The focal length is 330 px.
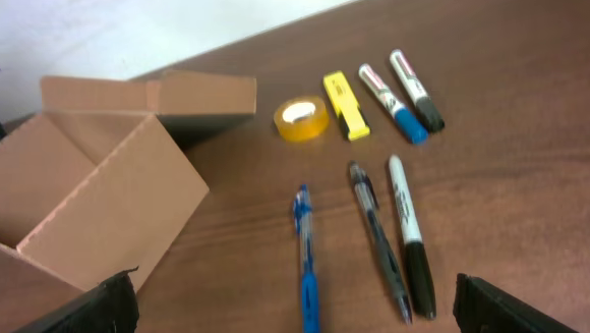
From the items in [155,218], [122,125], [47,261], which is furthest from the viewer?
[122,125]

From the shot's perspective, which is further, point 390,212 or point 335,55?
point 335,55

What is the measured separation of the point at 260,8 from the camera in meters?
0.55

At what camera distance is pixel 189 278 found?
27.3 centimetres

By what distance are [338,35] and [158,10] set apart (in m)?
0.30

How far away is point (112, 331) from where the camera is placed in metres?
0.08

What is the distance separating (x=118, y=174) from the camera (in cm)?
25.3

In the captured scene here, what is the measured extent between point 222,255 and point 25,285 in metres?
0.21

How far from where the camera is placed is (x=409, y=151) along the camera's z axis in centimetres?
29.2

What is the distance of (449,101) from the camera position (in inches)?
12.62

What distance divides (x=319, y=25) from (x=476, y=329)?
1.710ft

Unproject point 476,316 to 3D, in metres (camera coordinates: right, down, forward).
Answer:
(0.047, 0.039, 0.083)

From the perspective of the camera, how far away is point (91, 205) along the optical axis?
23.6 cm

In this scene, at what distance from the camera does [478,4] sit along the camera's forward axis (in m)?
0.43

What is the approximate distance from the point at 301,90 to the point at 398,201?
0.712 ft

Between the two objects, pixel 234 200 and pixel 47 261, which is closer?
pixel 47 261

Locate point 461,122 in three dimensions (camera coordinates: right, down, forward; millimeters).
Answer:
(151, -40, 297)

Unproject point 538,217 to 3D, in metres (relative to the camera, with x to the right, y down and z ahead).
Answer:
(0.164, 0.034, 0.217)

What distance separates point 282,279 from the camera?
0.25m

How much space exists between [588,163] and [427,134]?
0.378 ft

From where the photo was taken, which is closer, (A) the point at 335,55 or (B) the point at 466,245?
(B) the point at 466,245

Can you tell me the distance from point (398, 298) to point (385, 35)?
0.36 m

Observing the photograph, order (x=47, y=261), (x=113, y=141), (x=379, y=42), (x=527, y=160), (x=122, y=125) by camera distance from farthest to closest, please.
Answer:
(x=379, y=42), (x=113, y=141), (x=122, y=125), (x=527, y=160), (x=47, y=261)
